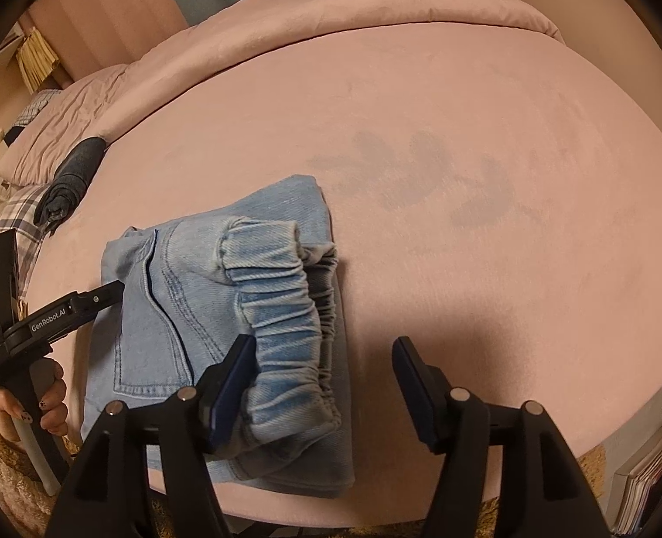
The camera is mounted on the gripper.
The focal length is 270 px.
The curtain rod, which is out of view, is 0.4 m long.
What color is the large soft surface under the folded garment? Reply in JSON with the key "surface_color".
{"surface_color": "pink"}
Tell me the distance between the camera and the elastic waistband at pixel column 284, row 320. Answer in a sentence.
Looking through the camera, the elastic waistband at pixel column 284, row 320 is about 9.9 cm away.
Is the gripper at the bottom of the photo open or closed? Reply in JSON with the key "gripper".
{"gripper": "open"}
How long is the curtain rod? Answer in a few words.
0.4 m long
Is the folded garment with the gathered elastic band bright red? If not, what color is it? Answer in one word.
Blue
